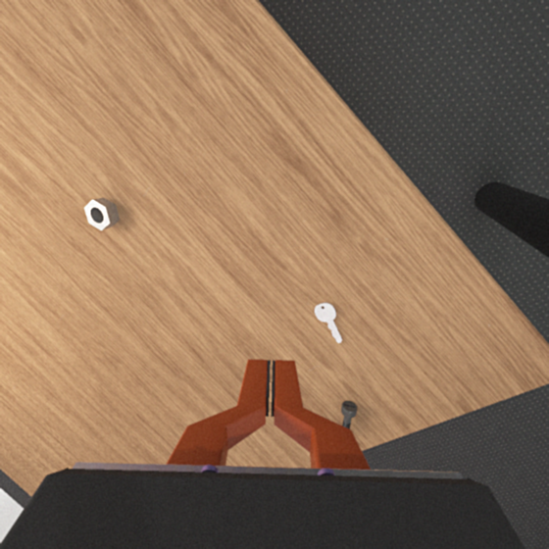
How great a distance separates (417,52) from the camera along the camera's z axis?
82.4cm

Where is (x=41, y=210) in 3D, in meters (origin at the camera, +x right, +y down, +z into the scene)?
(-0.316, -0.087, 0.415)

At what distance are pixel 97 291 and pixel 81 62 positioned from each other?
0.924 ft

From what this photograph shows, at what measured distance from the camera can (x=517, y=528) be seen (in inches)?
52.88

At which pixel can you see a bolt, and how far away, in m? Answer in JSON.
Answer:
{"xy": [348, 413], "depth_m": 0.365}

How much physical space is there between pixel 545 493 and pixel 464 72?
1595 millimetres

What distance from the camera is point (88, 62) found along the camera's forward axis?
0.314 m

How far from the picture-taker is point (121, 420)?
0.557m

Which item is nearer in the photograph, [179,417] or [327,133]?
[327,133]

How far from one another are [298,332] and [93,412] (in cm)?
46.5

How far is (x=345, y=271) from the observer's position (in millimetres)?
318

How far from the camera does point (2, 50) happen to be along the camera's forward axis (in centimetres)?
33.9

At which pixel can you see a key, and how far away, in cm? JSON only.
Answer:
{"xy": [328, 318], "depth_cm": 34.2}

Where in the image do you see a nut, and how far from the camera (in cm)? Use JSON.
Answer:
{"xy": [97, 215], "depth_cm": 37.9}

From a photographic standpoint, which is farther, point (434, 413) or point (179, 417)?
point (179, 417)

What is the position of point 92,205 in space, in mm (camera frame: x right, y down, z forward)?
(-216, -82, 363)

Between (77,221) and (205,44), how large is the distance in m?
0.271

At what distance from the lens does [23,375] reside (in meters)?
0.602

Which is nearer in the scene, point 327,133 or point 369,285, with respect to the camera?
point 327,133

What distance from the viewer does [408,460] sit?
4.523 feet
